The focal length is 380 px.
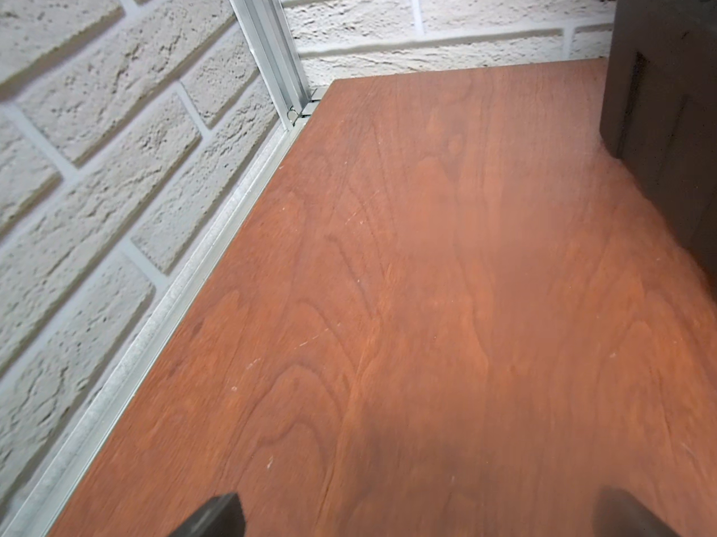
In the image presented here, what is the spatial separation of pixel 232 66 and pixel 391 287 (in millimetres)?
295

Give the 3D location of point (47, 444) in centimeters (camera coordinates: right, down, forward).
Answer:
(-19.2, 10.5, 27.2)

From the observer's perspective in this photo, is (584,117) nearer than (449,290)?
No

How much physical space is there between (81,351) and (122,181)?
0.114 metres

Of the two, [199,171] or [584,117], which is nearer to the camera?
[584,117]

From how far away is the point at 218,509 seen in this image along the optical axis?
86 millimetres

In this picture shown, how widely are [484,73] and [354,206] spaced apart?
7.75 inches

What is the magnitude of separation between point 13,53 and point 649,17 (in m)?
0.338

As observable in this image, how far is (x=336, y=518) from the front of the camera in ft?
0.516

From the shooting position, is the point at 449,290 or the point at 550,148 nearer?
the point at 449,290

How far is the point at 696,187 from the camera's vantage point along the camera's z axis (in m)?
0.163

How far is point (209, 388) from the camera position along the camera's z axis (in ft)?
0.737

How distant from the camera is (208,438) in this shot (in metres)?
0.204

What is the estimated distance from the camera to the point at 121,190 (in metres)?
0.311

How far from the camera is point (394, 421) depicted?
0.176m

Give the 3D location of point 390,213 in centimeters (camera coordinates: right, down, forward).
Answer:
(2.5, -3.6, 27.5)

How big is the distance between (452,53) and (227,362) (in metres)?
0.353

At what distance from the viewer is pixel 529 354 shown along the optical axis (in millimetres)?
174

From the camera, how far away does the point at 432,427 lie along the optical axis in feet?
0.551

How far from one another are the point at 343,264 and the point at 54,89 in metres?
0.198

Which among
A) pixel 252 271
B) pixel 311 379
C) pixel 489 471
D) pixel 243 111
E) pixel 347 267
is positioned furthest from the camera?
pixel 243 111

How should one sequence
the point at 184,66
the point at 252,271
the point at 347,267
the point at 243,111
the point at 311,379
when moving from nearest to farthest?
the point at 311,379
the point at 347,267
the point at 252,271
the point at 184,66
the point at 243,111

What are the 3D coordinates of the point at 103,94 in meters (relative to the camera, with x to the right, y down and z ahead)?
(-0.168, -0.109, 0.297)
